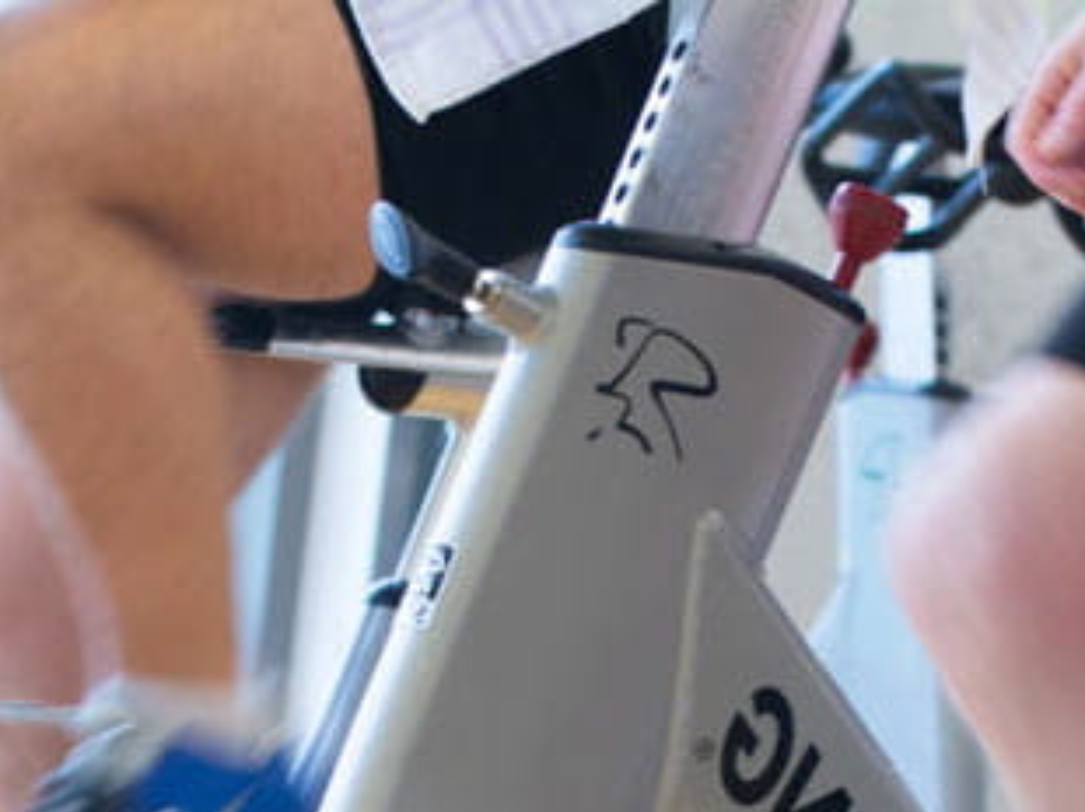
Depth estimate for the adjustment lever seen at (862, 250), please. Answer in metres. Leave out the unit.
2.17

width of the adjustment lever seen at (862, 250) (metres)? Leave out the unit.
0.04

